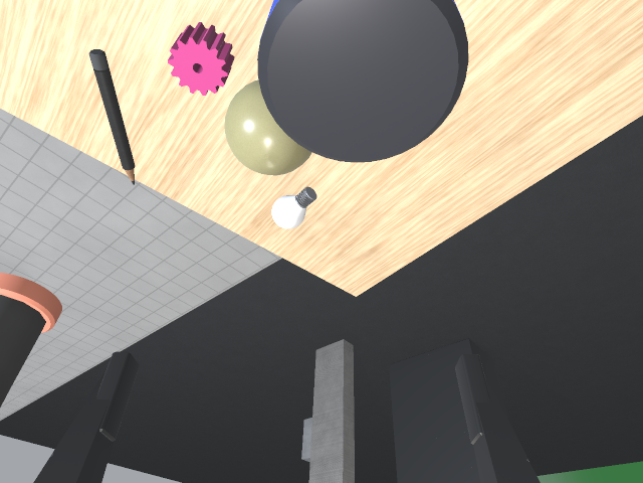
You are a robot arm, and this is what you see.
the gear at (201, 58) range from camera:
9.1 in
farther item, the bulb at (292, 208) vs the ball at (260, 135):
the bulb
the pen at (113, 111) depth from viewpoint:
10.8 in
the can at (362, 72) distance to camera:
5.7 in
nearer of the point at (408, 279) and the point at (295, 324):
the point at (408, 279)
3D distance between the can at (362, 72) and the gear at (201, 58):
5.0 in
depth at the point at (576, 255):
64.4 in
